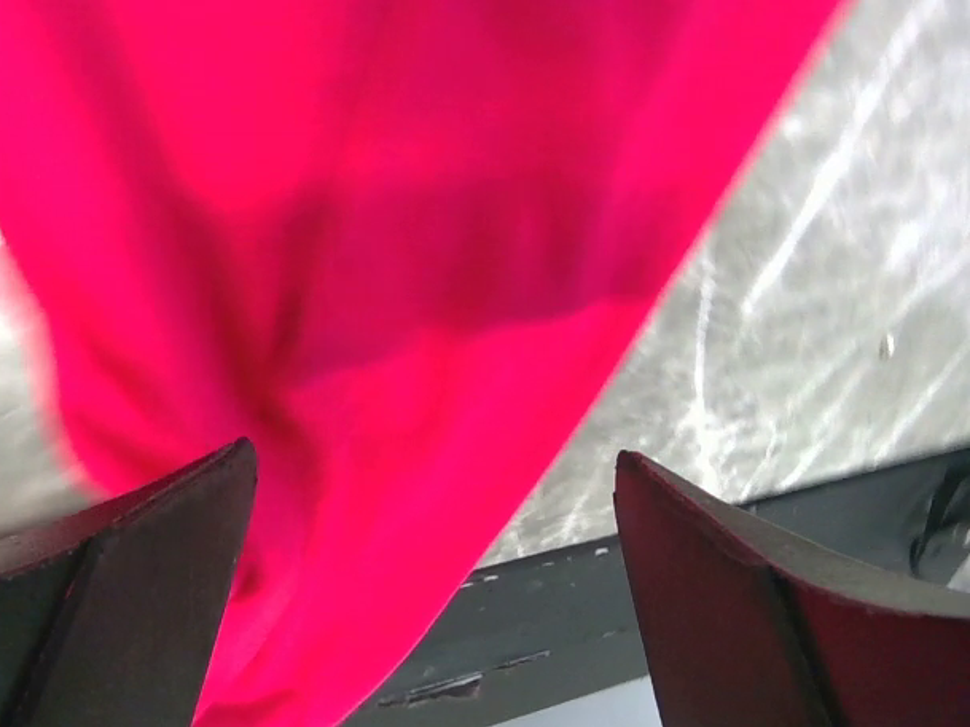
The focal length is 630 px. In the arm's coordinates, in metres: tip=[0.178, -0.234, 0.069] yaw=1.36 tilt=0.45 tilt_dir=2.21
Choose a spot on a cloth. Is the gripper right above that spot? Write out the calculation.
Cloth: pixel (370, 238)
Spot straight below the gripper: (390, 361)
Gap right in the picture: about -0.003 m
Gap up in the picture: about 0.037 m
Picture right, in the arm's axes = (cos(yaw), sin(yaw)) = (cos(1.36), sin(1.36)) = (0.209, 0.978)
Picture up, in the arm's axes = (-sin(yaw), cos(yaw)) = (-0.978, 0.209)
Move = gap right * picture right + gap up * picture up = -0.003 * (0.209, 0.978) + 0.037 * (-0.978, 0.209) = (-0.037, 0.005) m
Goal = tip + move = (0.178, -0.234) + (-0.037, 0.005) = (0.141, -0.229) m
Length of the move = sqrt((-0.037)^2 + 0.005^2) = 0.037 m
Lined up (within 0.02 m)? 0.037 >= 0.02, so no
